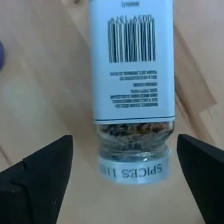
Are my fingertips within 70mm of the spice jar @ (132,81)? yes
